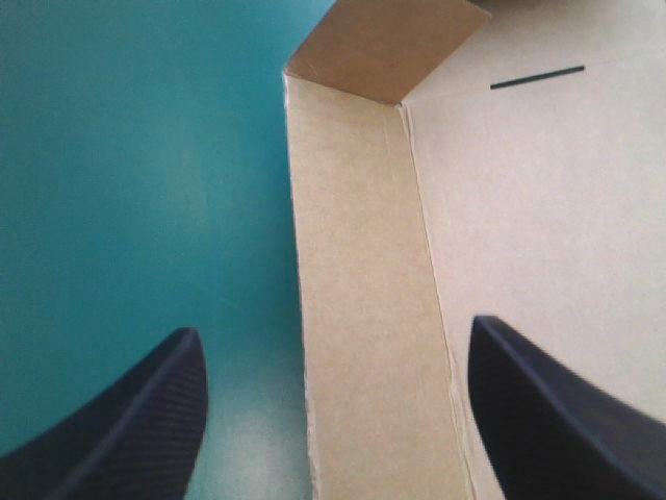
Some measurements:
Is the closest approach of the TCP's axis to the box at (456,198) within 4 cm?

No.

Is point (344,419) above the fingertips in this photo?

No.

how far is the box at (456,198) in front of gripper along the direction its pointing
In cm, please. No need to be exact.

Approx. 22 cm.

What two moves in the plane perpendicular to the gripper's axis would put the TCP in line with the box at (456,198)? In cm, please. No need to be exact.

Right: 8 cm and down: 3 cm.

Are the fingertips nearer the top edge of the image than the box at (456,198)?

No.

